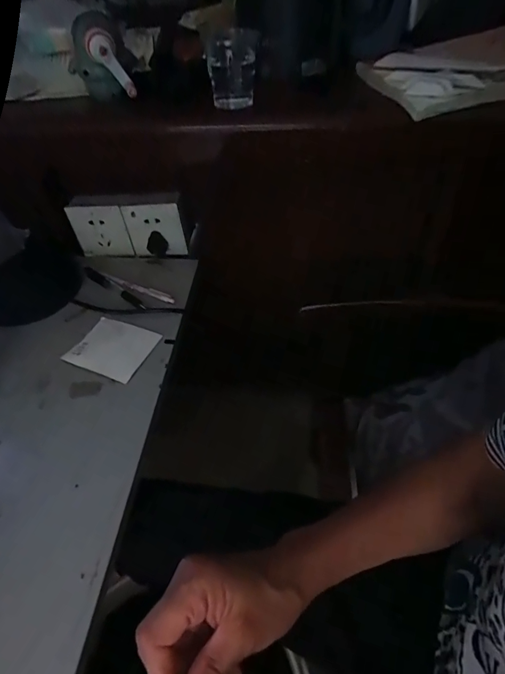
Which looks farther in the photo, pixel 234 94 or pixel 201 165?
pixel 201 165

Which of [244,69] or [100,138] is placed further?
[100,138]

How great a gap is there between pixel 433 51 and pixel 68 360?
0.566 meters

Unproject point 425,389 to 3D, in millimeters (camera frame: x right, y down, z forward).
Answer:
(242, 73, 570)

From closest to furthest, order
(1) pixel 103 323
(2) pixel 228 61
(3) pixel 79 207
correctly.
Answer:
(2) pixel 228 61 < (1) pixel 103 323 < (3) pixel 79 207

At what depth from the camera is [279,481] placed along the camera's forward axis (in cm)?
78.3

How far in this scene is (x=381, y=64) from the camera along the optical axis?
0.473m

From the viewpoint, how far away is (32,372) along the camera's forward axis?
1.608 ft

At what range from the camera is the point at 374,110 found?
0.452 meters

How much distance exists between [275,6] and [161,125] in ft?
0.623

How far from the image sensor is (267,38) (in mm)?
493

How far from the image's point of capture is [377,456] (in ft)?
1.819

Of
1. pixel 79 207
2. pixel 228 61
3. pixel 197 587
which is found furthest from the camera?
pixel 79 207

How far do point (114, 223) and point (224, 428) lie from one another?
424mm

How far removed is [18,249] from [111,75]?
0.308 metres

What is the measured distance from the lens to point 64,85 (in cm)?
51.4

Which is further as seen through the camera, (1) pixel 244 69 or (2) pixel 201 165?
(2) pixel 201 165

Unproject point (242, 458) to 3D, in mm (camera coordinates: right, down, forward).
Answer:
(-19, 237, 794)

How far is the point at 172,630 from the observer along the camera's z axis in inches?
9.25

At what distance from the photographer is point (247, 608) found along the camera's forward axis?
25.0cm

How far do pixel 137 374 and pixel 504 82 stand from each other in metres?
0.507

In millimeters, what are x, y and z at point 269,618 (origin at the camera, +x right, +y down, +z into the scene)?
(10, 173, 252)

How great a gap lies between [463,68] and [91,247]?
1.820 feet
